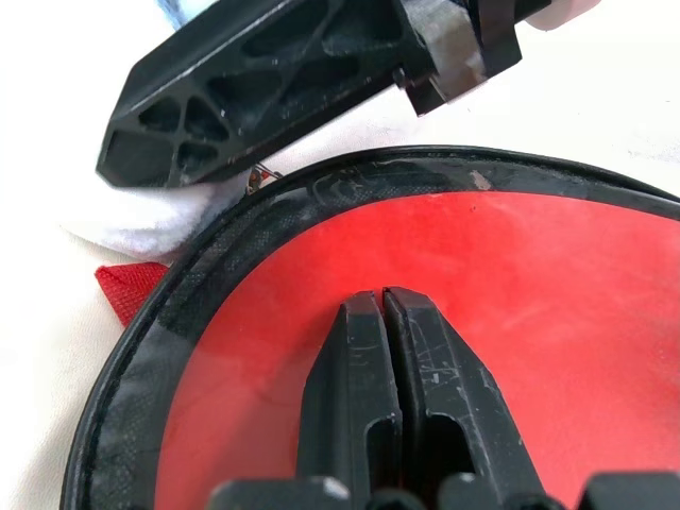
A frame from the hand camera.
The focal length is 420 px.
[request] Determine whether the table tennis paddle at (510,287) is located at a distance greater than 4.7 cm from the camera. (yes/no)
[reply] yes
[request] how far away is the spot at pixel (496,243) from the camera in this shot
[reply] 11.5 cm
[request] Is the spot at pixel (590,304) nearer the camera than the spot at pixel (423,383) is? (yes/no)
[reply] no
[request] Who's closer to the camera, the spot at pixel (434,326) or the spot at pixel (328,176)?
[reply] the spot at pixel (434,326)
